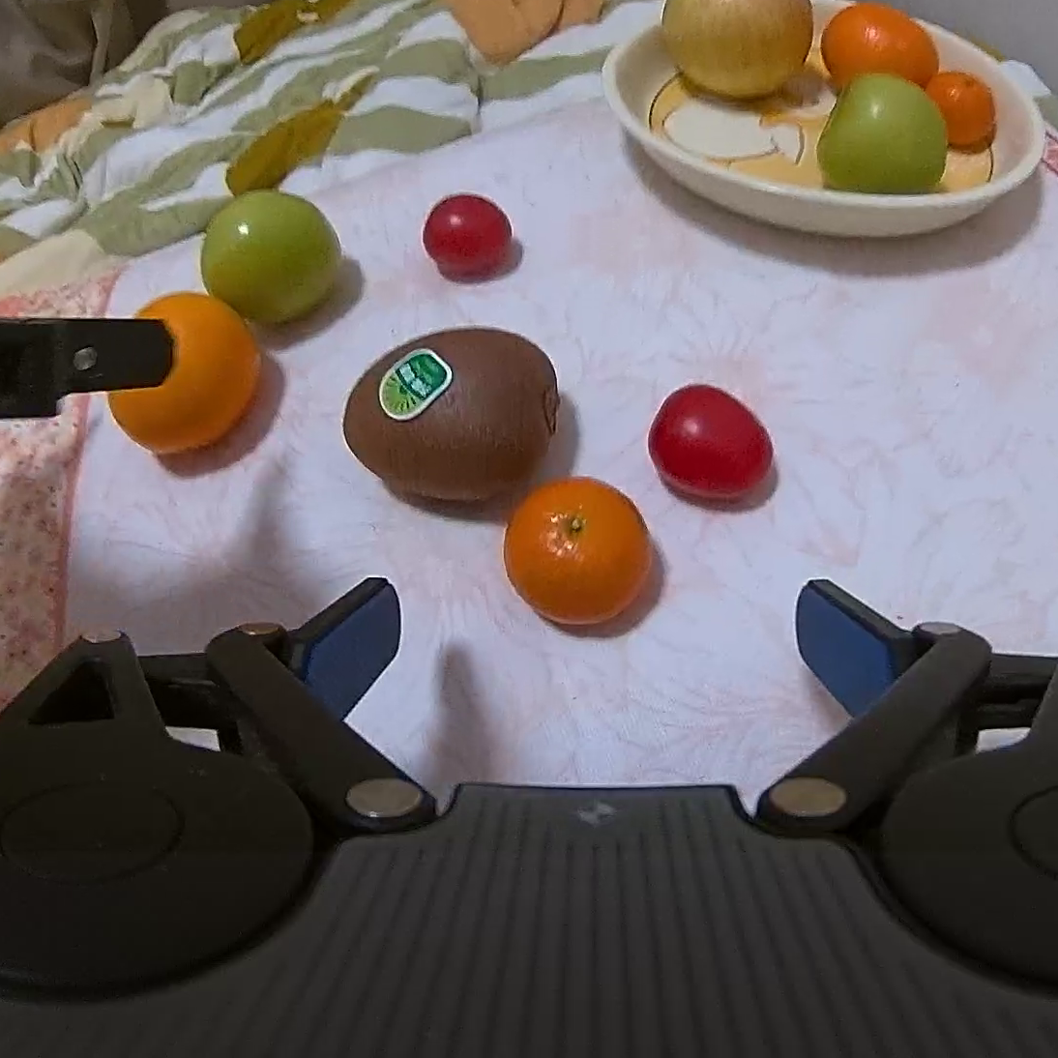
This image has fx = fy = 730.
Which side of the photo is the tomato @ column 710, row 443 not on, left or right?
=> left
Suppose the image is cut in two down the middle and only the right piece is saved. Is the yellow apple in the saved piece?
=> yes
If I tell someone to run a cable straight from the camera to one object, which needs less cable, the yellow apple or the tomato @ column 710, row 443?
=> the tomato
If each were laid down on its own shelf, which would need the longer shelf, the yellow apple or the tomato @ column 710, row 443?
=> the yellow apple
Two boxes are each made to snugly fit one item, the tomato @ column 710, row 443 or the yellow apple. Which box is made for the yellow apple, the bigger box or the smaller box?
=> the bigger box
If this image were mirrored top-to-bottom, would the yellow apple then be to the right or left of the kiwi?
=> right
